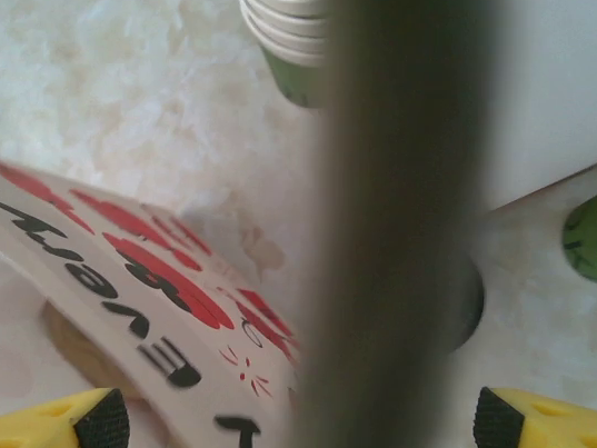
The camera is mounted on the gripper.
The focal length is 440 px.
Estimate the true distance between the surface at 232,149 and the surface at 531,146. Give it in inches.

About 9.3 in, straight-line.

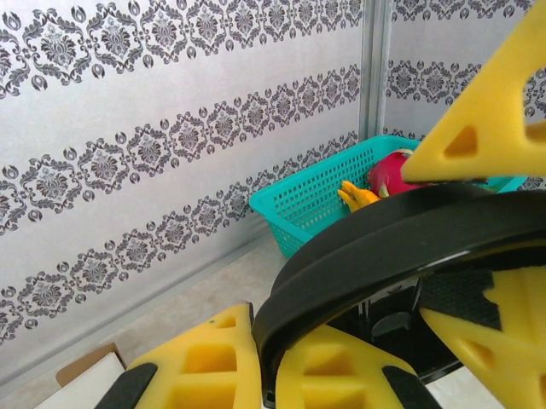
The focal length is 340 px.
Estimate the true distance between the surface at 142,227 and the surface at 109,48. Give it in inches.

About 9.1 in, straight-line.

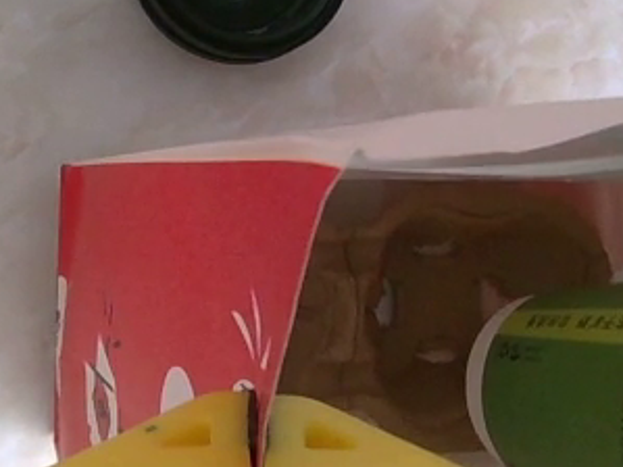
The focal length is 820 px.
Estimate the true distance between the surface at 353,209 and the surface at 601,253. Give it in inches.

About 3.7 in, straight-line.

